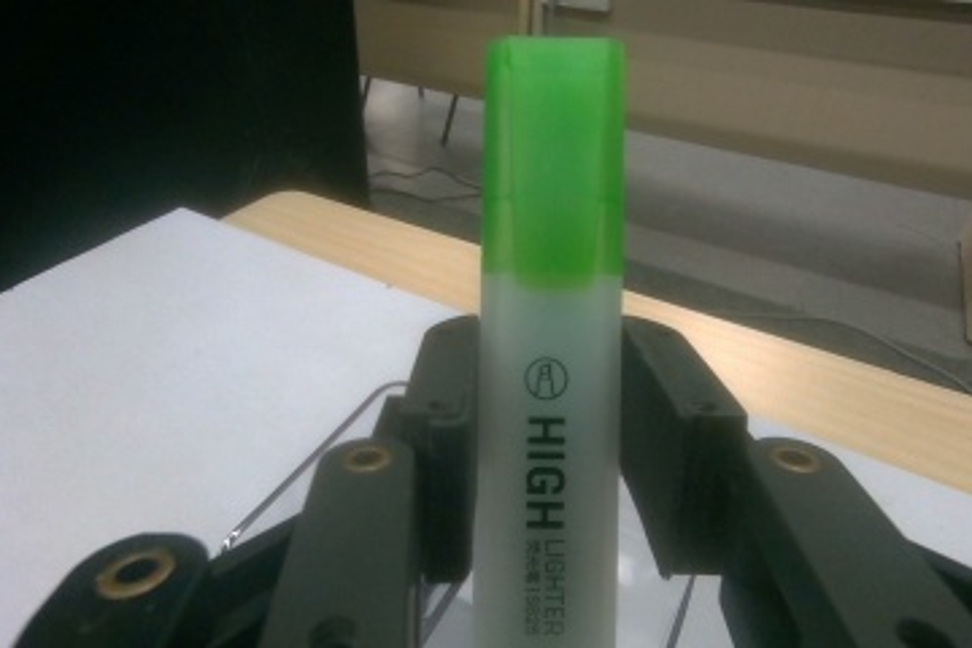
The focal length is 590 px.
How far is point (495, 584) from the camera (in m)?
0.08
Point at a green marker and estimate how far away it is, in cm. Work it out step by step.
Location: (554, 95)
Edge pixels: (482, 341), (620, 344)
Span in pixels = sqrt((620 - 482)**2 + (344 - 341)**2) = 138 px
True span ~ 1.9 cm
Distance = focal length * true span / span in pixels = 590 * 1.9 / 138 = 8.1 cm
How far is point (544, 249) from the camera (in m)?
0.08
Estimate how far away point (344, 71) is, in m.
1.14
